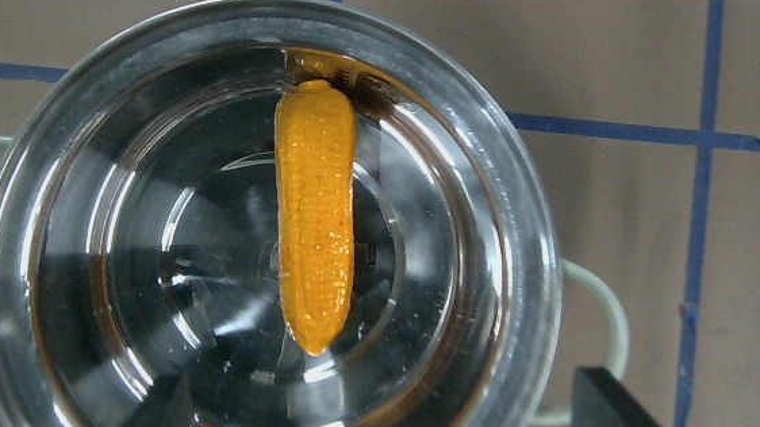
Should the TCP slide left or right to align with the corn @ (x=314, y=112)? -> Left.
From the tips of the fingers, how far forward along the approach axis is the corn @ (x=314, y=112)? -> Roughly 0.141 m.
